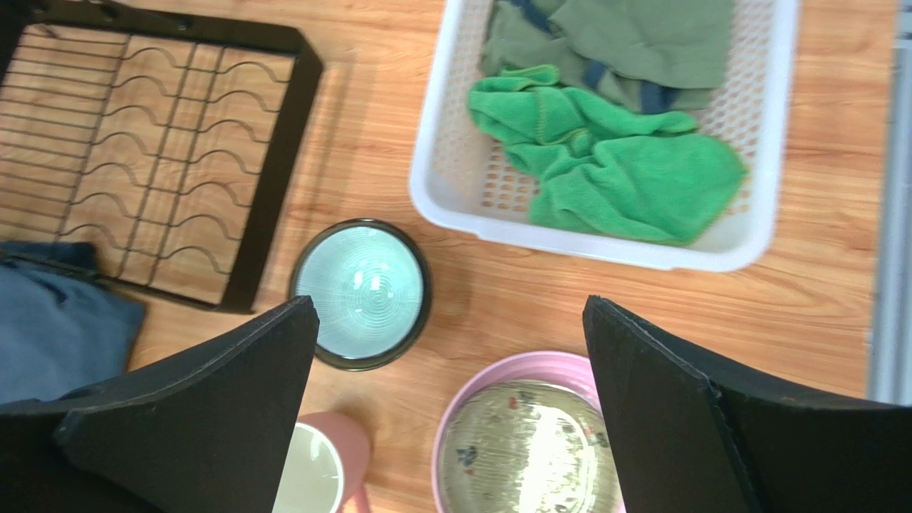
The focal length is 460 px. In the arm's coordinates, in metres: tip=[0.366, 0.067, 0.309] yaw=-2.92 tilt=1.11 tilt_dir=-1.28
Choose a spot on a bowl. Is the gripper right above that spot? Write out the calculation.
Bowl: pixel (361, 292)
Going straight down, the gripper lands at: (494, 341)
Gap right in the picture ~ -0.118 m
Gap up in the picture ~ 0.043 m
Picture right, in the arm's axes = (cos(yaw), sin(yaw)) = (cos(-2.92), sin(-2.92)) = (-0.976, -0.220)
Picture up, in the arm's axes = (-sin(yaw), cos(yaw)) = (0.220, -0.976)
Move = gap right * picture right + gap up * picture up = -0.118 * (-0.976, -0.220) + 0.043 * (0.220, -0.976) = (0.125, -0.016) m
Goal = tip + move = (0.366, 0.067) + (0.125, -0.016) = (0.491, 0.051) m
Length of the move = sqrt(0.125**2 + (-0.016)**2) = 0.126 m
Lined up (within 0.02 m)? 0.126 >= 0.02, so no
